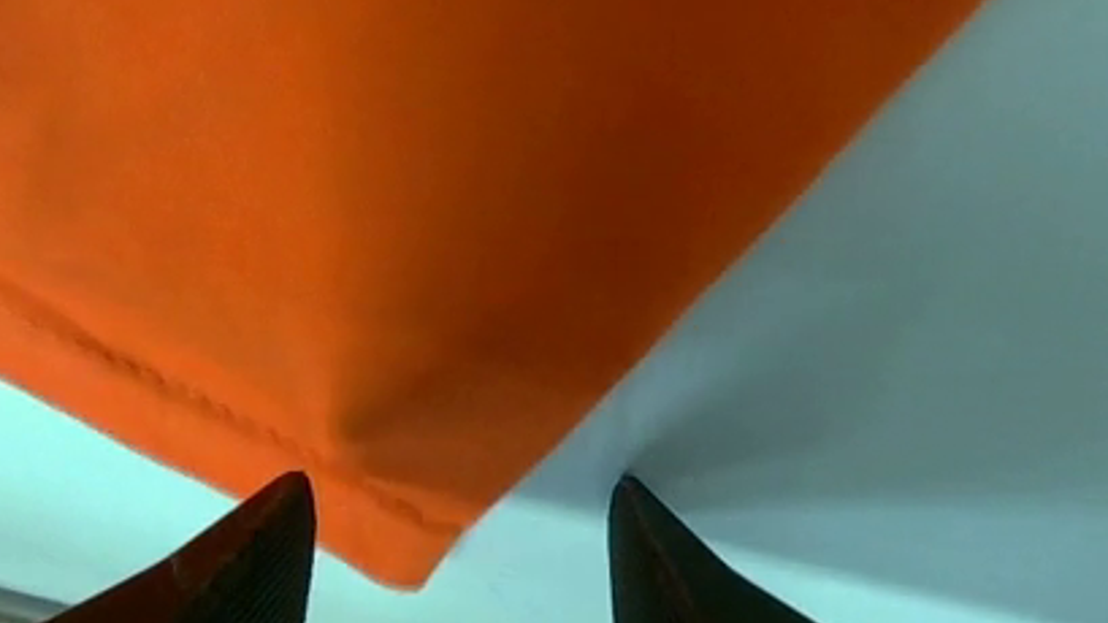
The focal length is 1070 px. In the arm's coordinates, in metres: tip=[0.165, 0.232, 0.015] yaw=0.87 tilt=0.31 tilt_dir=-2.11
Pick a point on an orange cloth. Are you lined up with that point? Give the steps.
Orange cloth: at (299, 90)
Where the gripper would land: (478, 448)
Gap right in the image ≈ -0.018 m
Gap up in the image ≈ 0.060 m
Image right, in the arm's axes = (cos(yaw), sin(yaw)) = (cos(0.87), sin(0.87)) = (0.645, 0.764)
Image up, in the arm's axes = (-sin(yaw), cos(yaw)) = (-0.764, 0.645)
Move = gap right × image right + gap up × image up = -0.018 × (0.645, 0.764) + 0.060 × (-0.764, 0.645) = (-0.057, 0.025) m
Target = tip + move = (0.165, 0.232) + (-0.057, 0.025) = (0.108, 0.257) m
Length of the move = √((-0.057)² + 0.025²) = 0.062 m
Lined up (within 0.02 m)? 0.062 ≥ 0.02, so no
